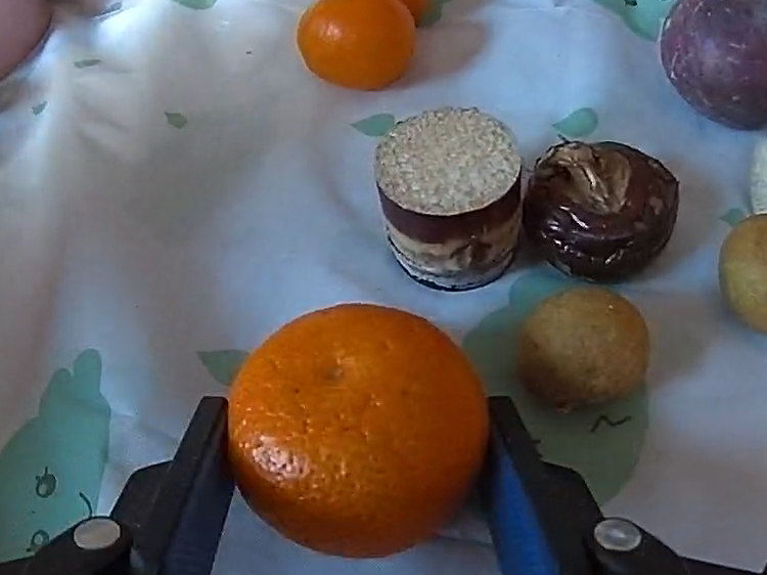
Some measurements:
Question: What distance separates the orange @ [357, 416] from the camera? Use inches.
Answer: 3.7 in

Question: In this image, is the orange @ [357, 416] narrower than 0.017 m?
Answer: Nope

